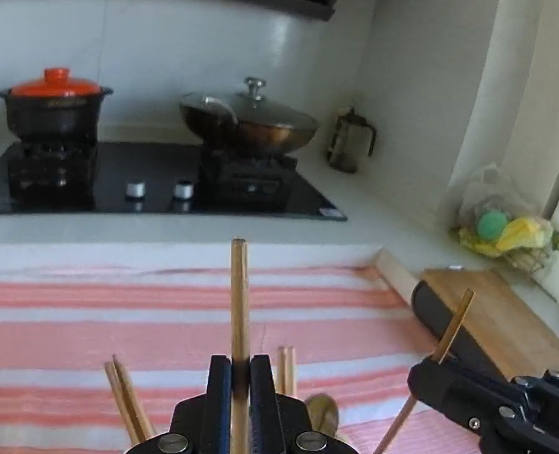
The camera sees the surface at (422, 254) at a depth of 73.6 cm.
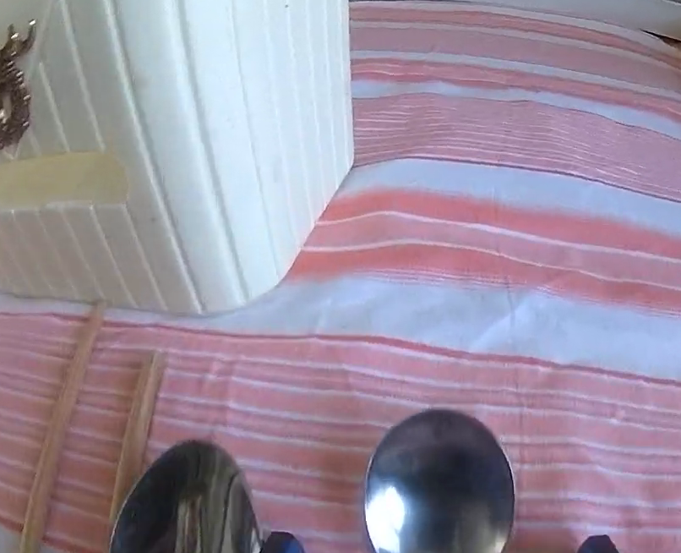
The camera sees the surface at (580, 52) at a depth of 38.9 cm.
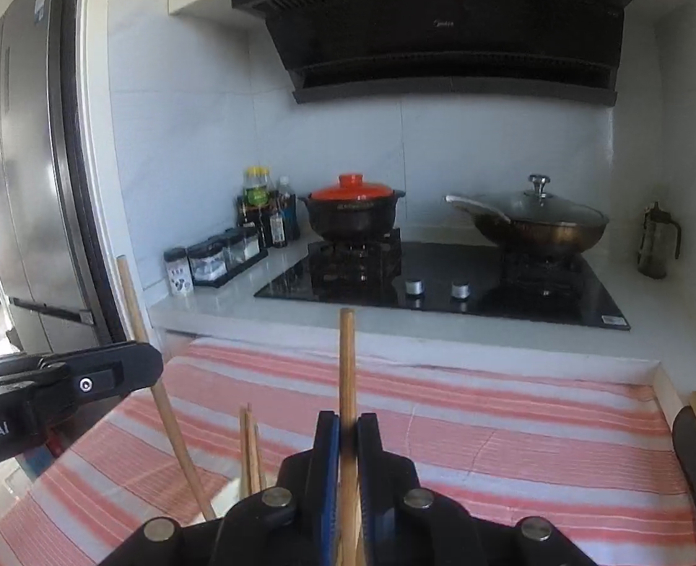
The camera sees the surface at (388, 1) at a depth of 71.1 cm.
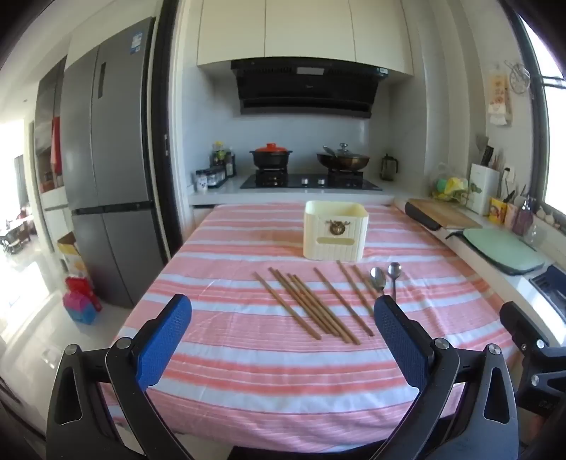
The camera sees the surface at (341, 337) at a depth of 32.7 cm.
